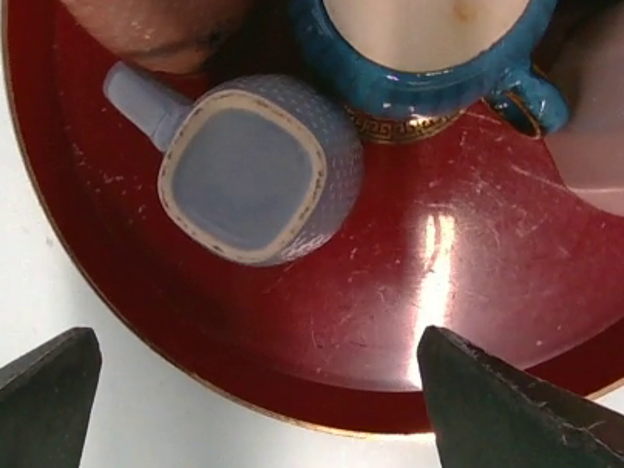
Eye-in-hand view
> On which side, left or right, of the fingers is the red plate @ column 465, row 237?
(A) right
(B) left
A
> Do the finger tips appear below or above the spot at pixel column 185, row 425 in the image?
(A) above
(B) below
A
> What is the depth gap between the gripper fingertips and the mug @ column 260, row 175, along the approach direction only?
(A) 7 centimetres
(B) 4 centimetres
B
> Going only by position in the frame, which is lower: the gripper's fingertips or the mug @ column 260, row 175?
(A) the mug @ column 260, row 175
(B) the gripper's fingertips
B
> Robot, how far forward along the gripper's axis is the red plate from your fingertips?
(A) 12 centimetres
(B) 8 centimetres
B
